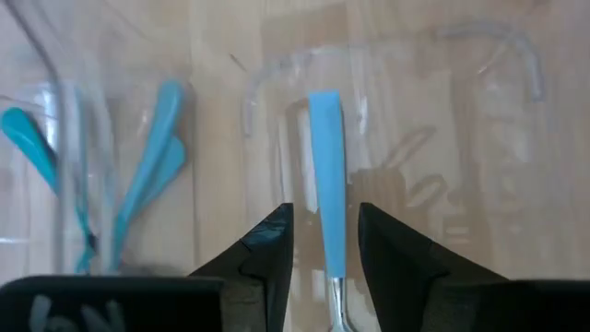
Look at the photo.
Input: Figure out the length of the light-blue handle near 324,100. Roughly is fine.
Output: 90 mm
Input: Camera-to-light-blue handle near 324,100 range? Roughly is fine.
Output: 148 mm
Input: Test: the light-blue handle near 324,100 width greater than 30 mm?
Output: No
